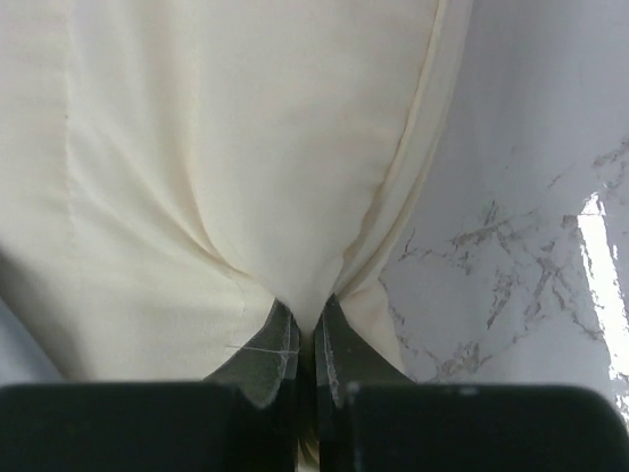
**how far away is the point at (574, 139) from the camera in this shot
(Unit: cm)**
Its depth is about 16.5 cm.

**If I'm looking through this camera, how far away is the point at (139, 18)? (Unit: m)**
Roughly 0.196 m from the viewpoint.

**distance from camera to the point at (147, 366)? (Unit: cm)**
That's 22.2 cm.

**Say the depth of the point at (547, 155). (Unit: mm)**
That's 170 mm.

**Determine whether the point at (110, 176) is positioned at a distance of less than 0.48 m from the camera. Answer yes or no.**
Yes

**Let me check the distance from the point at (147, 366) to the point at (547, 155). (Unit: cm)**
20.6 cm

